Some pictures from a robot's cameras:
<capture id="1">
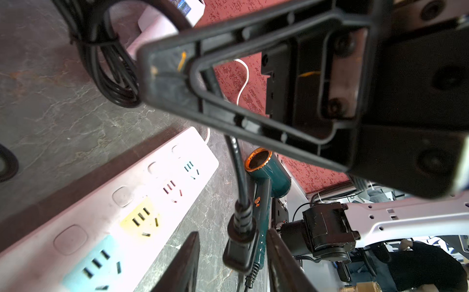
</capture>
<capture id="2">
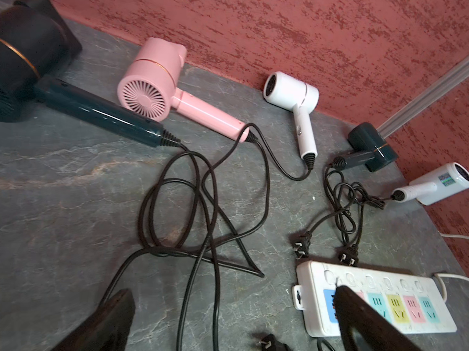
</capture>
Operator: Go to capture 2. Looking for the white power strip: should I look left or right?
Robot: right
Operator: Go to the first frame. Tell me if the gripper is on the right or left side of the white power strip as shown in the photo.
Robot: right
